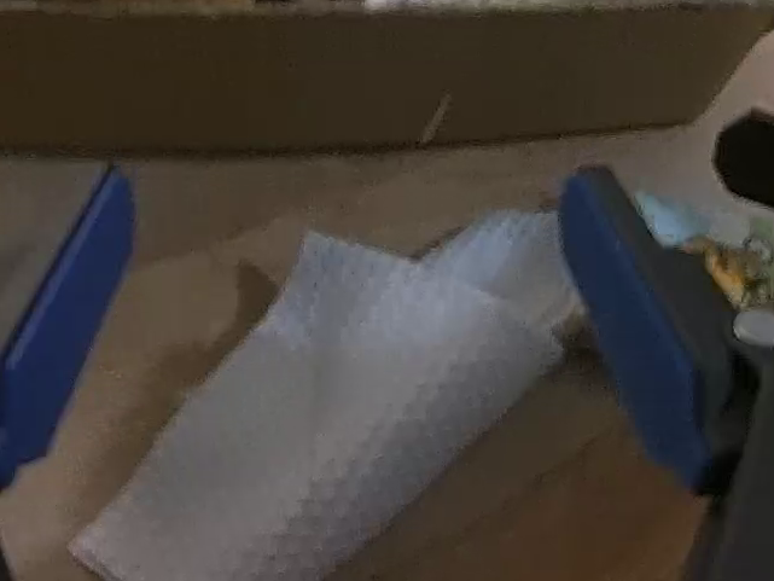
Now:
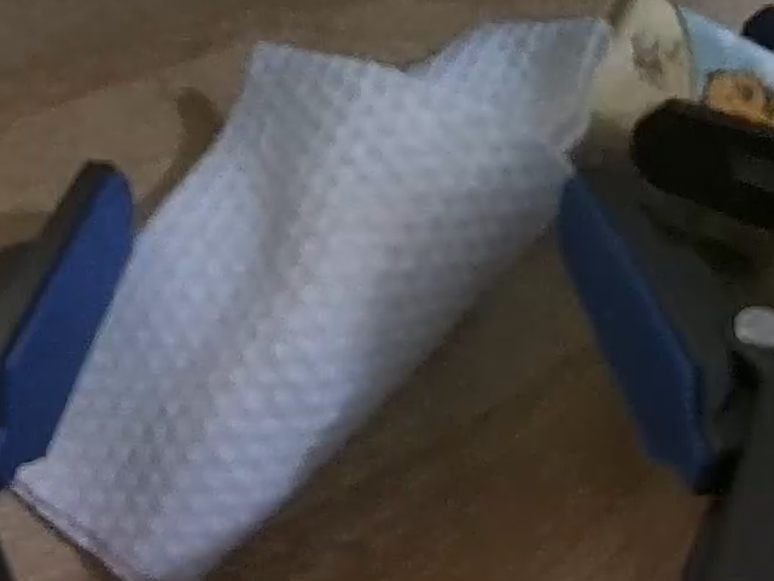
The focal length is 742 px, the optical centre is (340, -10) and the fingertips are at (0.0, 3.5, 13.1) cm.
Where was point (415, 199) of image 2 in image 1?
[429, 366]
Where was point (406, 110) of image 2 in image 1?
[425, 297]
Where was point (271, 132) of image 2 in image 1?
[317, 307]
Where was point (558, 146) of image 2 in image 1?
[547, 326]
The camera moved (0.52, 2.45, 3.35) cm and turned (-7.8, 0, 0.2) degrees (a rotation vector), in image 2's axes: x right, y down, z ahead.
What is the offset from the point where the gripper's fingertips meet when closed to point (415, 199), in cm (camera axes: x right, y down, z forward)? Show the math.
Same point in image 1: (429, 366)
Lens distortion: too large to triangulate
Estimated depth ≈ 11.8 cm
Right of the camera = (x − centre x) × depth ÷ focal length = (415 − 340) × 11.8 ÷ 742 = 1.2 cm
Down from the camera = (y − centre y) × depth ÷ focal length = (199 − (-10)) × 11.8 ÷ 742 = 3.3 cm
From the fingertips = (right, down, depth) − fingertips = (1.2, 3.3, 11.8) − (0.0, 3.5, 13.1) = (1.2, -0.2, -1.3) cm
Is that point where the fingertips would close? yes
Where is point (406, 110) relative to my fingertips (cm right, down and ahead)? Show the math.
Same point in image 1: (425, 297)
Lens distortion: too large to triangulate
Estimated depth ≈ 12.7 cm
Right of the camera = (x − centre x) × depth ÷ focal length = (406 − 340) × 12.7 ÷ 742 = 1.1 cm
Down from the camera = (y − centre y) × depth ÷ focal length = (110 − (-10)) × 12.7 ÷ 742 = 2.1 cm
From the fingertips = (right, down, depth) − fingertips = (1.1, 2.1, 12.7) − (0.0, 3.5, 13.1) = (1.1, -1.4, -0.4) cm
Is that point where the fingertips would close? maybe
